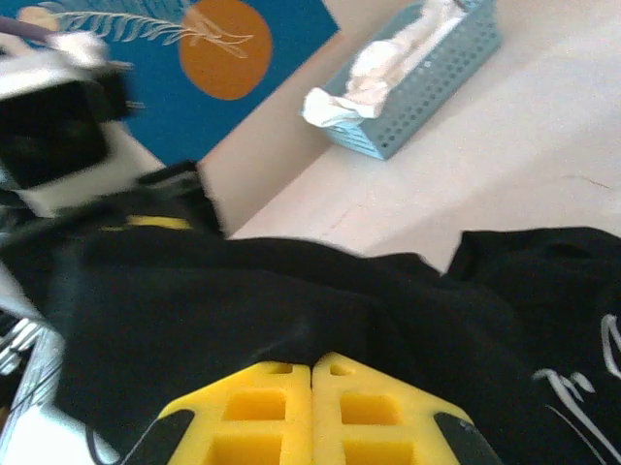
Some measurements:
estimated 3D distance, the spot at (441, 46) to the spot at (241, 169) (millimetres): 411
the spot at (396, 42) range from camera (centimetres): 59.7
